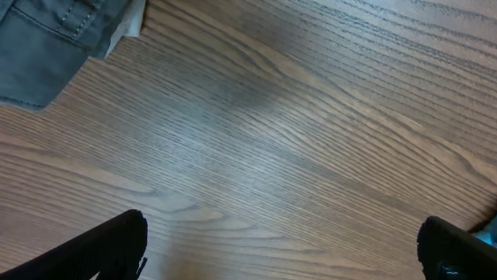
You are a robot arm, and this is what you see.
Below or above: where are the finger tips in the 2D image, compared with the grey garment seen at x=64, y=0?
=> below
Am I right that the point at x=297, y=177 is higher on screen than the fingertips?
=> yes
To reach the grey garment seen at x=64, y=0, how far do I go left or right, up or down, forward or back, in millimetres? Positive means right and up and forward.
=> -91, 67, 59
